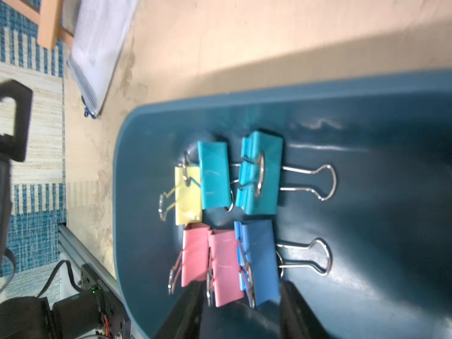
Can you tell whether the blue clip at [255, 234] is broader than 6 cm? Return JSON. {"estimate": false}
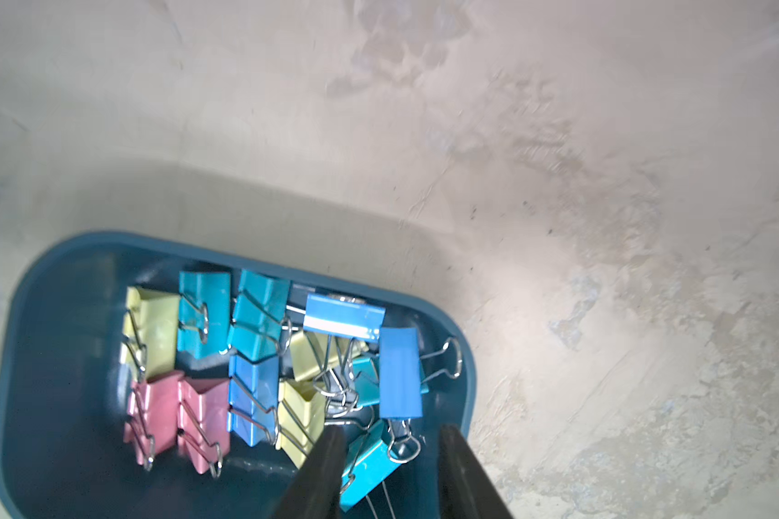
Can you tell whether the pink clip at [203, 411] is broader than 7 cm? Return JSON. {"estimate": false}
